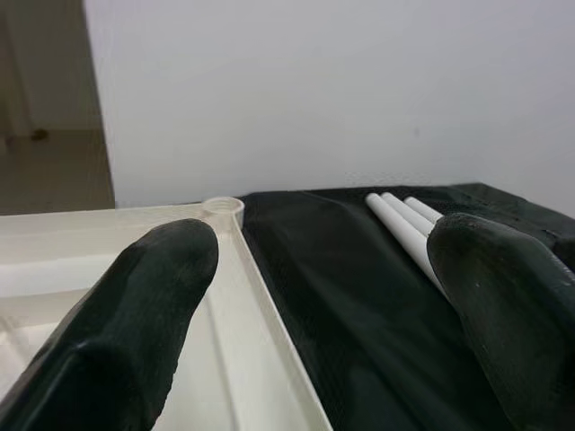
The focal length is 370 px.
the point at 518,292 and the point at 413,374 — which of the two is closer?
the point at 518,292

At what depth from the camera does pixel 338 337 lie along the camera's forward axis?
0.950ft

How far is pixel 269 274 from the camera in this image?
1.198 ft

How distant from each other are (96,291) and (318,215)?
1.455ft

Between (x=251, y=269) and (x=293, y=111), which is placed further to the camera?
(x=293, y=111)

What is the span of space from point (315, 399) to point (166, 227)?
7.48 inches

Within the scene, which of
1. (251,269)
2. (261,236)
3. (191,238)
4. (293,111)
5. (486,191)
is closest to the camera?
(191,238)

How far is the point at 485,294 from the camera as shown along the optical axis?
73 millimetres

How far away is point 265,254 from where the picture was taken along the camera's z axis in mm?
397

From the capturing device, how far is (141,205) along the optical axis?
1.540 ft

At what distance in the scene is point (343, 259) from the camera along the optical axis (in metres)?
0.41

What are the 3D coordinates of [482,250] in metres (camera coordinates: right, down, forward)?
(0.041, 0.008, 0.076)

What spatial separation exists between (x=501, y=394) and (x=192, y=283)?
0.230 ft

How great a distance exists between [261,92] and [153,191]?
0.20 metres

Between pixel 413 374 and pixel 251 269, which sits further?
pixel 251 269

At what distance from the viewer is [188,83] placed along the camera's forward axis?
0.44 m

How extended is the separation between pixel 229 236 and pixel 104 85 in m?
0.22

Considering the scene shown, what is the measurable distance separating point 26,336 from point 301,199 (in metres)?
0.36

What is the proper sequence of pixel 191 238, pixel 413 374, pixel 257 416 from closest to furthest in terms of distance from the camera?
pixel 191 238
pixel 257 416
pixel 413 374

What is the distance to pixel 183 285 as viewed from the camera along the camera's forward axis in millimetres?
78

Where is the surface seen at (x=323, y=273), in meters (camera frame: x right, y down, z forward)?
(0.034, 0.062, 0.370)

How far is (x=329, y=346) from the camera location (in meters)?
0.28

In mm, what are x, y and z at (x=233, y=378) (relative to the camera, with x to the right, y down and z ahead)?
(-41, 117, 250)
